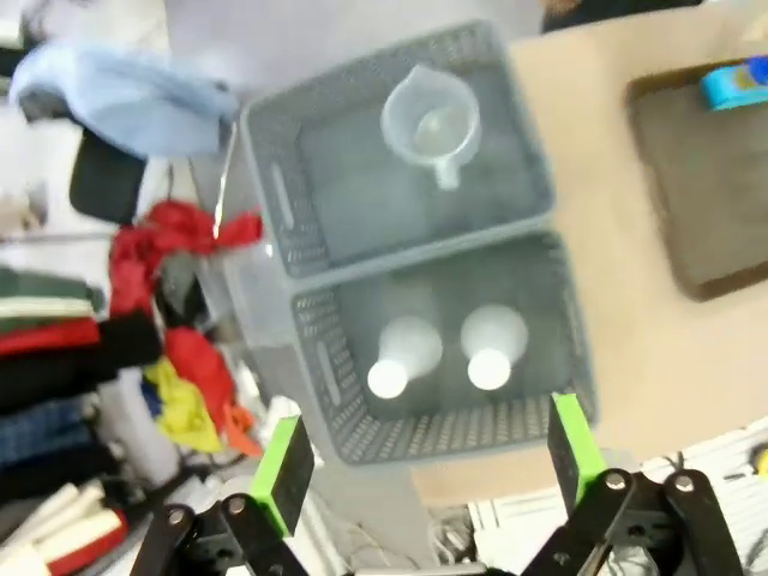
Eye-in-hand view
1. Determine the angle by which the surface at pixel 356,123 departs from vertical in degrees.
88 degrees
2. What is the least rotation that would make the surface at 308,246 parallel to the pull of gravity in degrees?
3 degrees
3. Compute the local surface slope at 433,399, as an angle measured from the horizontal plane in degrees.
1 degree
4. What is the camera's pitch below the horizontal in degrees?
72 degrees
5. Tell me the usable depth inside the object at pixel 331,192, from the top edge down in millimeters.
120 millimeters
